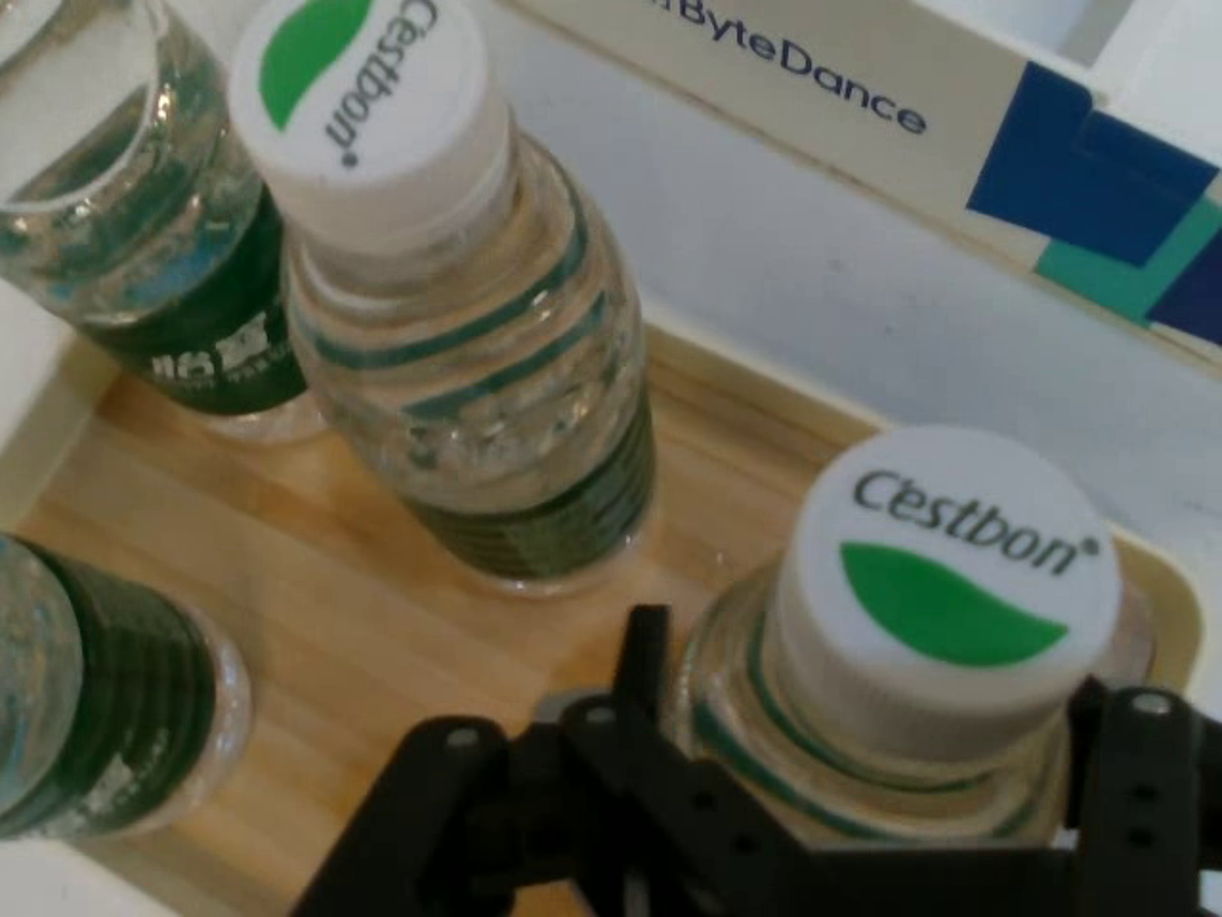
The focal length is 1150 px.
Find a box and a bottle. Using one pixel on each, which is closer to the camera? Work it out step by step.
Box: at (1051, 128), depth ≈ 26.8 cm
Bottle: at (464, 310), depth ≈ 16.7 cm
Comparison: 16.7 < 26.8
Closer: bottle
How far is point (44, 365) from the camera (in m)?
0.32
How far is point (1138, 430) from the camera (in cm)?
30.8
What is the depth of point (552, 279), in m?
0.17
